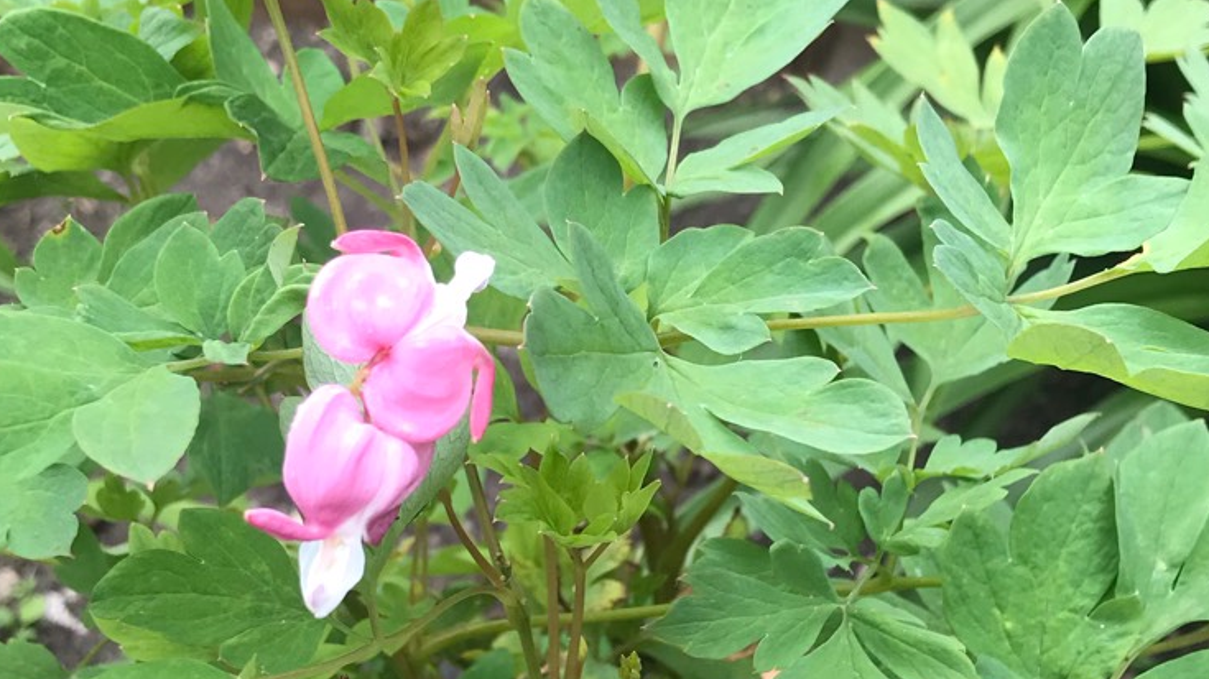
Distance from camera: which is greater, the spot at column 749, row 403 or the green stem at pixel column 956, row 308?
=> The green stem at pixel column 956, row 308.
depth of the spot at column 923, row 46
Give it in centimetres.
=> 60.0 centimetres.
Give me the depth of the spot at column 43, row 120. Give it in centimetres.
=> 46.4 centimetres.
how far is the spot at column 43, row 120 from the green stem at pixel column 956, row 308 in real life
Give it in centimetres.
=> 21.6 centimetres.
